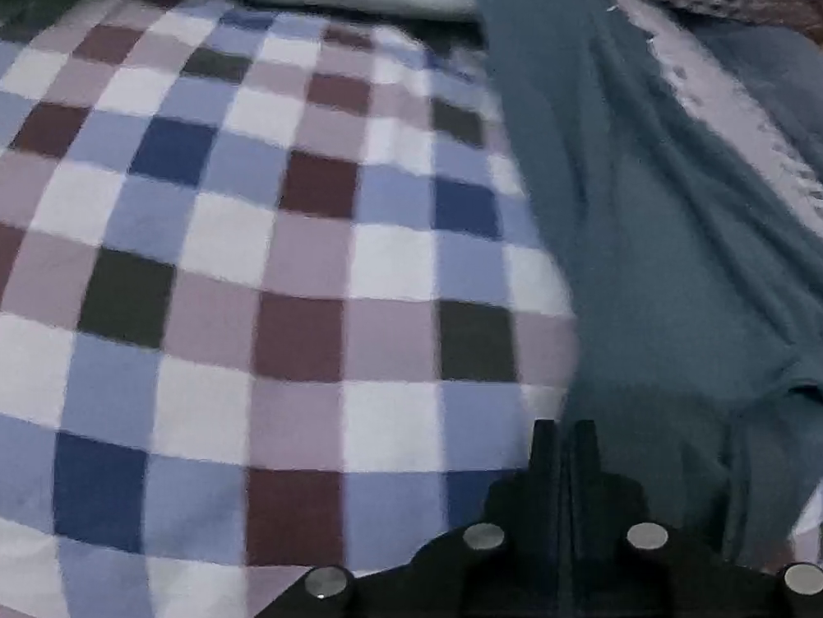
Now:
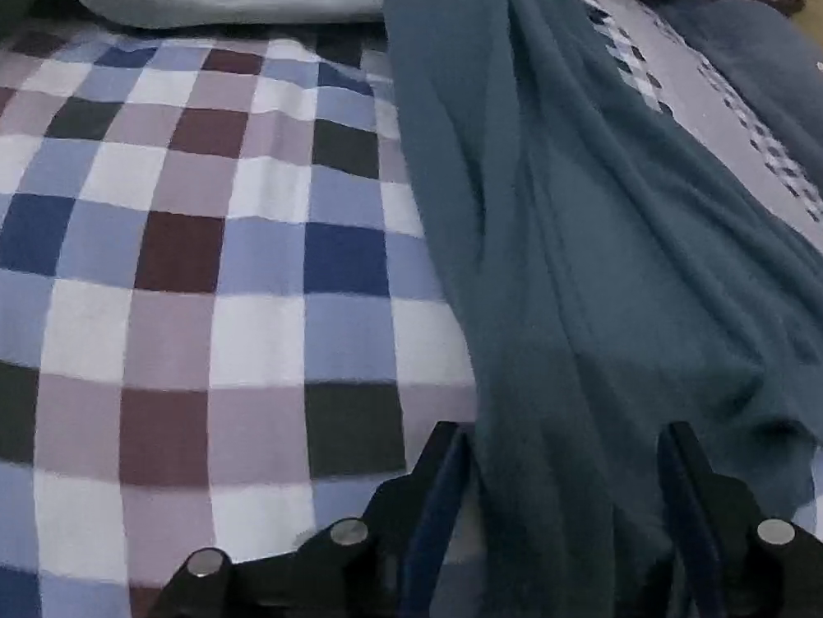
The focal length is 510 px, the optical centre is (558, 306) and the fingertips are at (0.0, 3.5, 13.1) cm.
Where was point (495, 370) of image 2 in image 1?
[594, 313]
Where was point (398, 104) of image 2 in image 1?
[499, 93]
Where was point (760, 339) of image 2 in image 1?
[793, 326]
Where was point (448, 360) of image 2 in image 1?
[554, 297]
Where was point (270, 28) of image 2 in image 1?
[370, 16]
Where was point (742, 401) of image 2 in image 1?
[779, 371]
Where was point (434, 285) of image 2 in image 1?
[539, 238]
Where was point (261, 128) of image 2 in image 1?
[386, 96]
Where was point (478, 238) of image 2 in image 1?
[578, 204]
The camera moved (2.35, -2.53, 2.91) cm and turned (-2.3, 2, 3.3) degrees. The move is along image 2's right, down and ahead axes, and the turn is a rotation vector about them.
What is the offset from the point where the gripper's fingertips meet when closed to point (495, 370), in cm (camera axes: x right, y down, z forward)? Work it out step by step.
In image 1: (594, 313)
Lens distortion: small
With the camera's turn undone = (594, 313) rotated by (2.3, -2, -3.3) degrees = (576, 291)
Shift in x = 576 − 495 = 81 px
Pixels from centre = 576 − 558 = 18 px
Depth = (focal length × move right − pixels from centre × move ahead) / shift = (510 × 2.35 − 18 × 2.91) / 81 = (1198.5 − 52.38) / 81 = 1146.12 / 81 = 14.1 cm
Right of the camera = (x − centre x) × depth / focal length = (495 − 558) × 14.1 / 510 = -1.7 cm
Down from the camera = (y − centre y) × depth / focal length = (370 − 306) × 14.1 / 510 = 1.8 cm
Offset = (right, down, depth) − fingertips = (-1.7, 1.8, 14.1) − (0.0, 3.5, 13.1) = (-1.7, -1.7, 1.0) cm
Between the fingers? no
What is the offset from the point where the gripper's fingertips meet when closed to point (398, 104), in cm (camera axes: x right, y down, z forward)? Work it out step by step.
In image 1: (499, 93)
Lens distortion: too large to triangulate
Estimated depth ≈ 18.9 cm
Right of the camera ≈ -6.6 cm
Down from the camera ≈ -8.2 cm
Offset = (right, down, depth) − fingertips = (-6.6, -8.2, 18.9) − (0.0, 3.5, 13.1) = (-6.6, -11.7, 5.8) cm
Between the fingers? no
